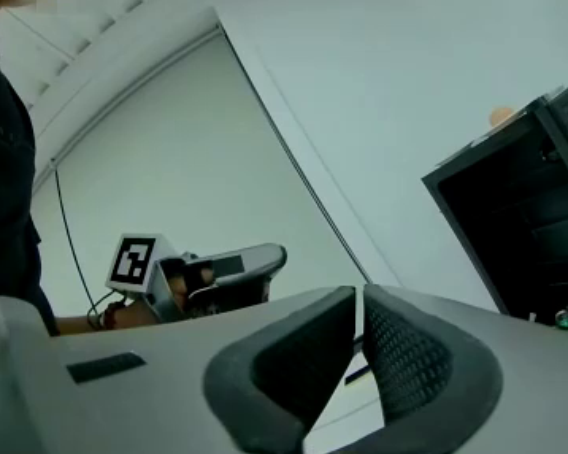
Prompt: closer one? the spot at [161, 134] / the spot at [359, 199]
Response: the spot at [359, 199]

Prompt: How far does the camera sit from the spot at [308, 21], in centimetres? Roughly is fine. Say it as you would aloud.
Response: one hundred one centimetres

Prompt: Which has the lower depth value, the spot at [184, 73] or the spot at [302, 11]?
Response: the spot at [302, 11]

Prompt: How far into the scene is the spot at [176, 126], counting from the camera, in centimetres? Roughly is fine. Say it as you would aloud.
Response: one hundred forty-one centimetres

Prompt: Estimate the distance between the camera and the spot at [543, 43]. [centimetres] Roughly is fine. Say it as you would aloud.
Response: thirty-six centimetres

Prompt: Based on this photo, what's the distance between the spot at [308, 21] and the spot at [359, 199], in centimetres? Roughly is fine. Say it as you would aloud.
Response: one hundred one centimetres

